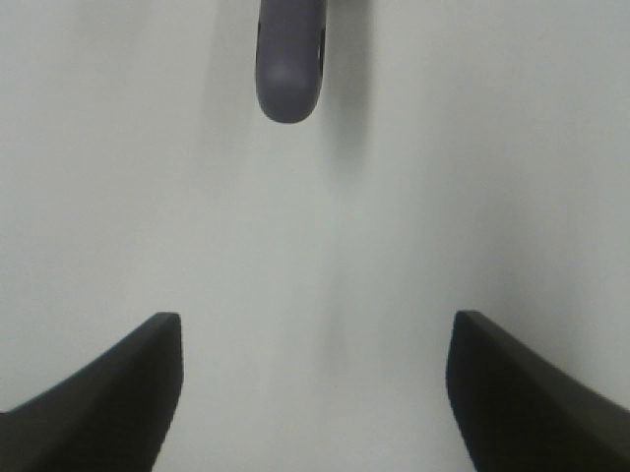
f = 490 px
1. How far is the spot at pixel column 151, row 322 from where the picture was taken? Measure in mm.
roughly 110 mm
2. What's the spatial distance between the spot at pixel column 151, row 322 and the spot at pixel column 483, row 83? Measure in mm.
roughly 305 mm
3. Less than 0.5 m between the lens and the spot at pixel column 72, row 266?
yes
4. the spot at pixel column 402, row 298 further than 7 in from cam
yes
